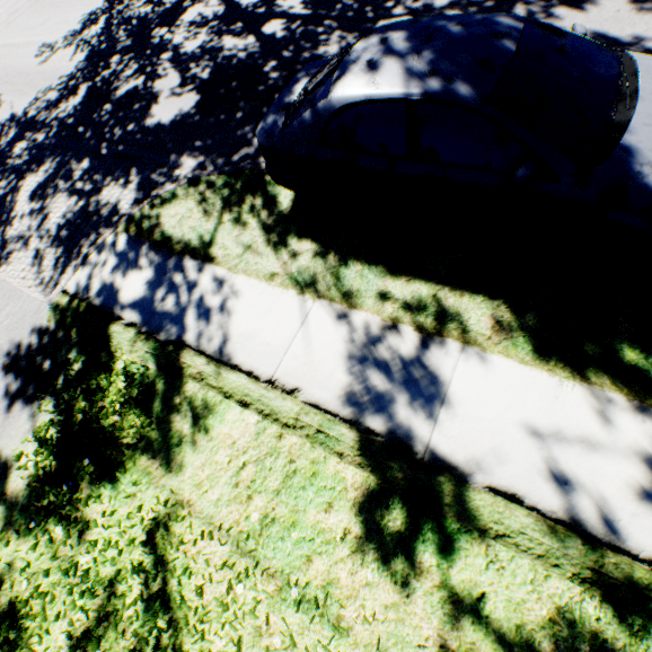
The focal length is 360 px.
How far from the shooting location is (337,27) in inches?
289

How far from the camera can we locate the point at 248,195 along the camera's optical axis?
18.4ft

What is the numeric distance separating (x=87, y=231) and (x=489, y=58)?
6.73 m

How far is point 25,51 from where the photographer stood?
43.2 feet

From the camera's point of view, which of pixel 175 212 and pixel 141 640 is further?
pixel 175 212

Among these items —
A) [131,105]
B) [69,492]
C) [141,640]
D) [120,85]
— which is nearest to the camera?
[141,640]

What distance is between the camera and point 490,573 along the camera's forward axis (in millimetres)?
2858

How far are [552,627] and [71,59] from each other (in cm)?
1669

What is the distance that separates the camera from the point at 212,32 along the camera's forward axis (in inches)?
357

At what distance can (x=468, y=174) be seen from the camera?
131 inches

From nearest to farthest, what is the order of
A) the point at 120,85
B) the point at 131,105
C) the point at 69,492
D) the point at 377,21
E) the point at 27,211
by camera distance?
the point at 69,492, the point at 377,21, the point at 27,211, the point at 131,105, the point at 120,85

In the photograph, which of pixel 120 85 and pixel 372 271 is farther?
pixel 120 85

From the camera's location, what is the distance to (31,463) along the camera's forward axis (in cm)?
458

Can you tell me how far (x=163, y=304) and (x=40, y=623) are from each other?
3.57 meters

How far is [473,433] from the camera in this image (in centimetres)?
323

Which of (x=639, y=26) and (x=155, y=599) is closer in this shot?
(x=155, y=599)

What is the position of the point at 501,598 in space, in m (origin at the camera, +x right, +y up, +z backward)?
(1.33, -2.07, -2.78)

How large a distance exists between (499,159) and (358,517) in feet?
11.3

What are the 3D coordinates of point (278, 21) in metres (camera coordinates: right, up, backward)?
(-1.12, 7.10, -8.25)

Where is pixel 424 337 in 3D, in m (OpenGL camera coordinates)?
(1.03, -0.12, -3.75)

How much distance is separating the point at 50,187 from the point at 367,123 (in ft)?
24.9

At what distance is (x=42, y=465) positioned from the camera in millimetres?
4608

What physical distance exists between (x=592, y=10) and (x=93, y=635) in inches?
399
